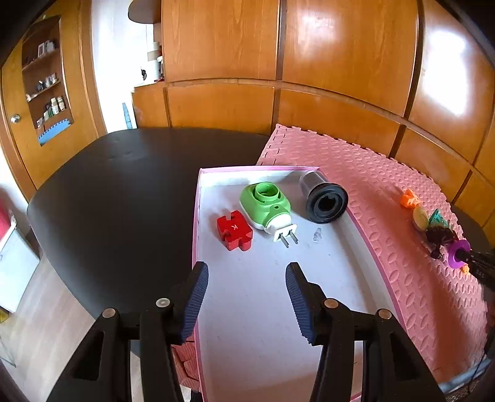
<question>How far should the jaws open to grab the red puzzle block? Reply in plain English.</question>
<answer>Approximately 3.5 centimeters.</answer>
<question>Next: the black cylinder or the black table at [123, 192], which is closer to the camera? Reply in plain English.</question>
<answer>I'd say the black cylinder.</answer>
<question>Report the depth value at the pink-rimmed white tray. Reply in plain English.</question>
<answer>It's roughly 18.7 centimeters from the lens.</answer>
